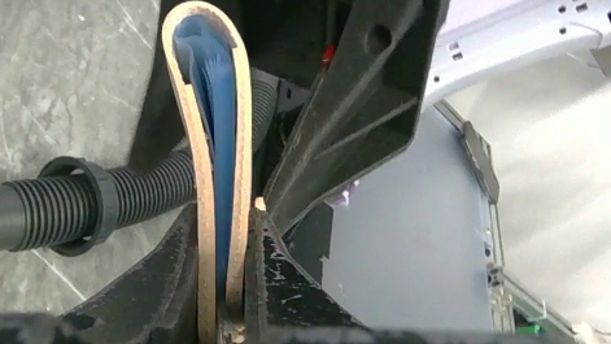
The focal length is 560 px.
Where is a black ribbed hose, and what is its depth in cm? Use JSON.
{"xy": [59, 210], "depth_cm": 36.6}
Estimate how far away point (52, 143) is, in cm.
43.5
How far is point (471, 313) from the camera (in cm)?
80.9
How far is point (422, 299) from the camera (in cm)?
73.0
